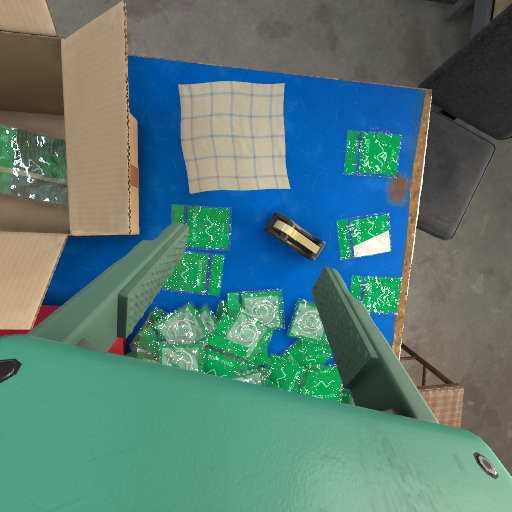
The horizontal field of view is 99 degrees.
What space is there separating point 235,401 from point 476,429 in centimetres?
256.8

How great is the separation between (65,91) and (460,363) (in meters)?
2.314

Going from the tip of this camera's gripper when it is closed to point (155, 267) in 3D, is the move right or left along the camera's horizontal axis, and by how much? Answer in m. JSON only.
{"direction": "left", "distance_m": 0.042}

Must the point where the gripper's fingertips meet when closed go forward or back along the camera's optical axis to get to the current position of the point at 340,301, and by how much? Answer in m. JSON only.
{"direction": "back", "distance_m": 0.032}

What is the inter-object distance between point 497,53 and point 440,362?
1.697 m

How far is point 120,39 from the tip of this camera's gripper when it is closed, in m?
0.314

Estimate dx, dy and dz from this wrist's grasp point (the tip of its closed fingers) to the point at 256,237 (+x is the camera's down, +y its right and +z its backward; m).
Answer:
(-0.052, 0.002, -0.436)

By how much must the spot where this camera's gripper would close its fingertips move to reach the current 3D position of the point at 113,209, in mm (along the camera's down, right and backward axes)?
(-62, -183, -133)

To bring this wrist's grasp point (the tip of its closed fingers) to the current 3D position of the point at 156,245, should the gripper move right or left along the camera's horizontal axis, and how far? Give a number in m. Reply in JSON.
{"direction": "left", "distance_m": 0.046}

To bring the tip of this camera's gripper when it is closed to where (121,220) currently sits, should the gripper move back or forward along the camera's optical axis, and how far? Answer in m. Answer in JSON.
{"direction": "forward", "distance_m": 0.128}

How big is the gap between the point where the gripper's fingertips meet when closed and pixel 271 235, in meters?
0.426

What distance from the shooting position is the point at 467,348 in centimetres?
150.7

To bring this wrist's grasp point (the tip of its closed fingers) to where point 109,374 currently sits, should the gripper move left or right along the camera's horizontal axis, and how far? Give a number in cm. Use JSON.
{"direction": "left", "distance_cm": 2.5}

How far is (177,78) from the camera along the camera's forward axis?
525 millimetres

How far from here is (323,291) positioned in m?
0.134

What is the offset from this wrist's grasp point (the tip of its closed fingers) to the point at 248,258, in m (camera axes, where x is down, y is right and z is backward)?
(0.005, -0.019, -0.440)

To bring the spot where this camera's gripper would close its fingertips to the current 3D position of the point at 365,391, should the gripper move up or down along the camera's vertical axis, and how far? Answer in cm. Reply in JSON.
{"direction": "down", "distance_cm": 5.1}

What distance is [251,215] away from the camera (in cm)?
57.5

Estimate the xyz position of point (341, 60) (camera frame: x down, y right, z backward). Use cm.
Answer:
(-111.9, 48.9, -123.4)

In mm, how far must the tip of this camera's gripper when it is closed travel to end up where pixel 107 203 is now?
248
